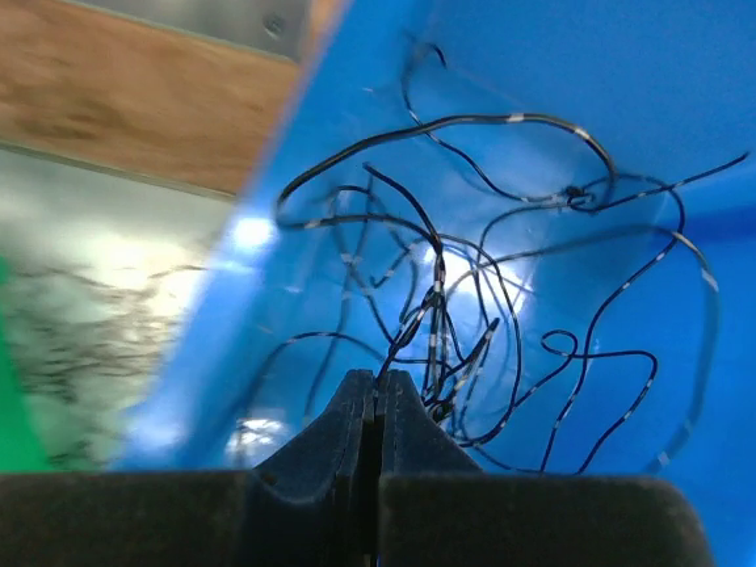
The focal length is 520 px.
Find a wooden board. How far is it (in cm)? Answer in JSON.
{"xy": [82, 83], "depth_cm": 19.7}
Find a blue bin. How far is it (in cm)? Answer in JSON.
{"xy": [683, 85], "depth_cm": 16.0}
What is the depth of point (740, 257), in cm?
16.8
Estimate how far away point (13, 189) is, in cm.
20.2
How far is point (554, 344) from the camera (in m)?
0.222
